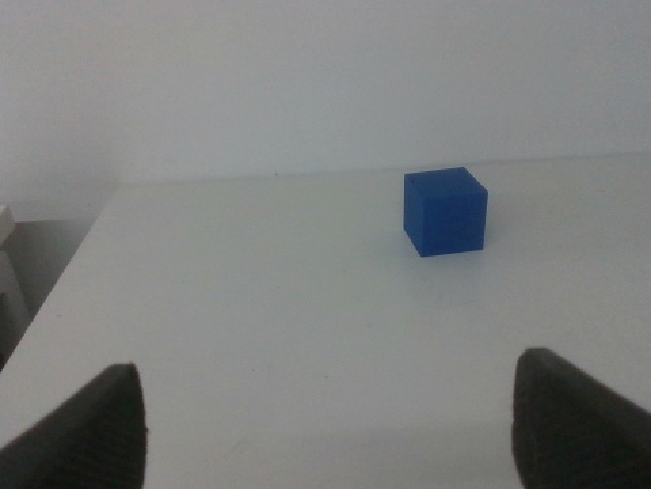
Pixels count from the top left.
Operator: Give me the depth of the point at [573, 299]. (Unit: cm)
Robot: Depth: 42.0 cm.
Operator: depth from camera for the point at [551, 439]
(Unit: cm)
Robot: That's 10.3 cm.
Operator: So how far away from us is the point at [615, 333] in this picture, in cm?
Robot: 38.5 cm from the camera.
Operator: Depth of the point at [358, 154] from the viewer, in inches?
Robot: The depth is 24.2 in.
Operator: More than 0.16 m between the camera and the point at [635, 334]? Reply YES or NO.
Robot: YES
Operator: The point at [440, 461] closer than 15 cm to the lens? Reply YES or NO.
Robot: NO
